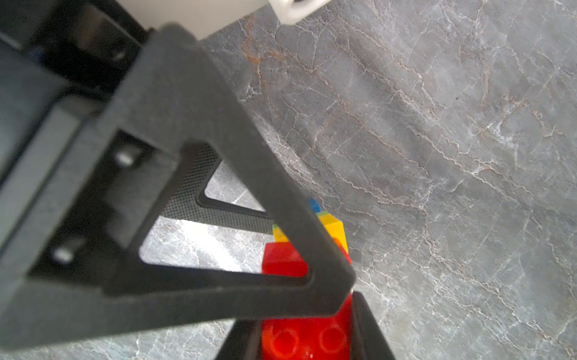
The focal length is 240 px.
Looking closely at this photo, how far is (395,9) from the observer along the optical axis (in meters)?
0.155

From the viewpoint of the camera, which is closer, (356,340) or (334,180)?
(356,340)

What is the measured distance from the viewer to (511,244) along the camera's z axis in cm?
17.1

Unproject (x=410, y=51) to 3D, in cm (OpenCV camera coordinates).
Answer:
(8.4, -8.2, 15.8)

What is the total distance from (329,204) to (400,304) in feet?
0.293

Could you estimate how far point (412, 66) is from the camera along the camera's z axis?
159 mm

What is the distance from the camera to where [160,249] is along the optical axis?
0.182 meters

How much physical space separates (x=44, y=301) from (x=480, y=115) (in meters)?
0.223

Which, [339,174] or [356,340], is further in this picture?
[339,174]

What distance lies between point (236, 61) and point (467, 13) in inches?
6.29

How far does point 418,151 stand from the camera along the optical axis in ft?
0.544

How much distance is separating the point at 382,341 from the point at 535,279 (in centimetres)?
19.6

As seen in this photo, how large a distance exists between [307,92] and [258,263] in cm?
11.8

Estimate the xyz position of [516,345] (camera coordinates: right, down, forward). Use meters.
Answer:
(0.175, 0.118, 0.181)

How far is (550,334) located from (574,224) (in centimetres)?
8.1

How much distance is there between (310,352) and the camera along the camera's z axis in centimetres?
8.0

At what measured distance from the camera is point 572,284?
0.173 meters

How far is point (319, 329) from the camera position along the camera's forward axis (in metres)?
0.081

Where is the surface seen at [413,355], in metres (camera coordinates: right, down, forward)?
(0.096, 0.124, 0.185)

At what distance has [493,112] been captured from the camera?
160mm
